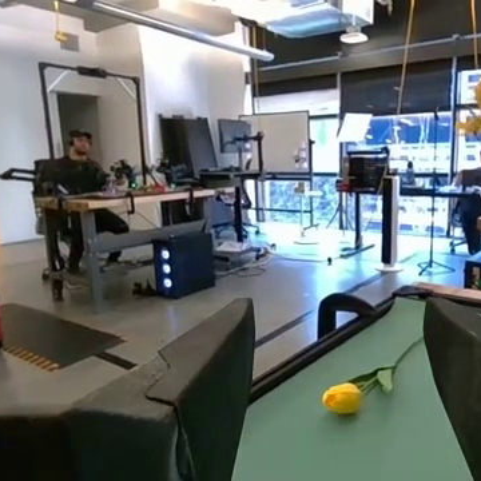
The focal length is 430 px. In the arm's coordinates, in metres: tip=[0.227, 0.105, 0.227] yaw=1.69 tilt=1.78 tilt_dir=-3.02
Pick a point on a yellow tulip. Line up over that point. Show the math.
Yellow tulip: at (341, 398)
Spot straight below the gripper: below the picture
Offset right in the picture: about 0.034 m
Offset up in the picture: about 0.325 m
Picture right, in the arm's axes = (cos(yaw), sin(yaw)) = (cos(1.69), sin(1.69)) = (-0.119, 0.993)
Picture up, in the arm's axes = (-sin(yaw), cos(yaw)) = (-0.993, -0.119)
Move = offset right * picture right + offset up * picture up = 0.034 * (-0.119, 0.993) + 0.325 * (-0.993, -0.119) = (-0.327, -0.005) m
Target = tip + move = (0.227, 0.105) + (-0.327, -0.005) = (-0.100, 0.100) m
Length of the move = sqrt((-0.327)^2 + (-0.005)^2) = 0.327 m
Lined up to begin with (within 0.02 m)? 0.327 >= 0.02, so no
